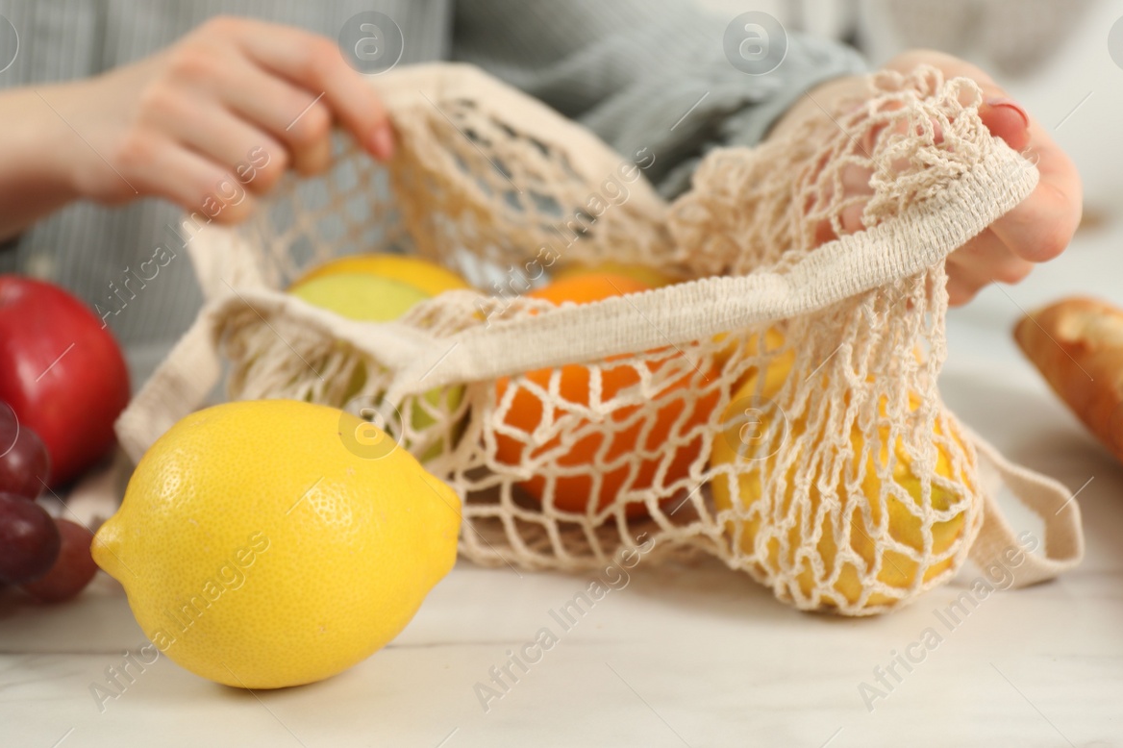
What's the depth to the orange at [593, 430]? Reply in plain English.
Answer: Maybe 47.1 centimeters.
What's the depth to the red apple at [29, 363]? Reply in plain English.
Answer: Maybe 52.8 centimeters.
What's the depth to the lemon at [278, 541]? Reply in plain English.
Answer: Maybe 40.9 centimeters.
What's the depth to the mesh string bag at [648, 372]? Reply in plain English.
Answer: Maybe 46.6 centimeters.
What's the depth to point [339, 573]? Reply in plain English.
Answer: Maybe 41.2 centimeters.
